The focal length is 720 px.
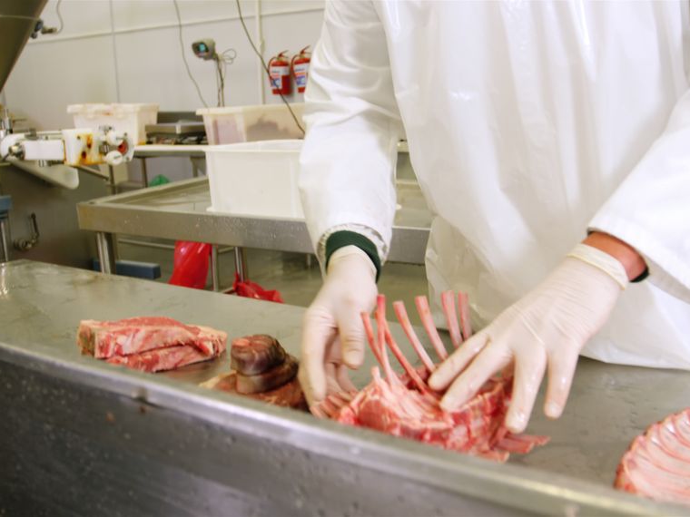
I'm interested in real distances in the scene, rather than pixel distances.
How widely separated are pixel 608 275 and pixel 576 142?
286 millimetres

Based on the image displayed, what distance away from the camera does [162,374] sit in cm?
125

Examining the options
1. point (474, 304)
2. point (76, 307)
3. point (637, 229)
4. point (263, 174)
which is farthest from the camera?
point (263, 174)

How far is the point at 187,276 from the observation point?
2988 mm

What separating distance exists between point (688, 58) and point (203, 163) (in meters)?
3.96

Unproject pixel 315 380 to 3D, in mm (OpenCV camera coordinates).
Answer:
(-39, 164, 968)

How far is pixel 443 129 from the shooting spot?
45.7 inches

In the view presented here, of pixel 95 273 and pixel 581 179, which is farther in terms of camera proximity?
pixel 95 273

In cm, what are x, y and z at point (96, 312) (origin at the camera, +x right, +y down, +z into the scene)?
(-53, 11, 155)

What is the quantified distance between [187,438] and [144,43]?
5451 mm

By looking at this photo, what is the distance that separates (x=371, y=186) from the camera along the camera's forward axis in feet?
4.14

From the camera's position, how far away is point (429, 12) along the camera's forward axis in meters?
1.13

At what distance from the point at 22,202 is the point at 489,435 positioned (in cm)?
198

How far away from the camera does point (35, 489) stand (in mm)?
947

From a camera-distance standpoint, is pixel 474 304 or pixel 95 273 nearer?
pixel 474 304

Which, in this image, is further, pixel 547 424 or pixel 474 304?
pixel 474 304

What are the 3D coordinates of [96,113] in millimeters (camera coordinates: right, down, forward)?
(-1470, -858, 4333)

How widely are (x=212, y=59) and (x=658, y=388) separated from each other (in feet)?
14.9

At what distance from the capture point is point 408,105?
1.20 meters

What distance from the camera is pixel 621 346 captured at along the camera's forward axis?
3.69 feet

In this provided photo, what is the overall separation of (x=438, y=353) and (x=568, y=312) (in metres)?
0.25

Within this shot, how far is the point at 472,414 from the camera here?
33.4 inches

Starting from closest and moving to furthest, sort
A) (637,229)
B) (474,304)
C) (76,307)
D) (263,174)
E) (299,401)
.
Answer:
(637,229) → (299,401) → (474,304) → (76,307) → (263,174)
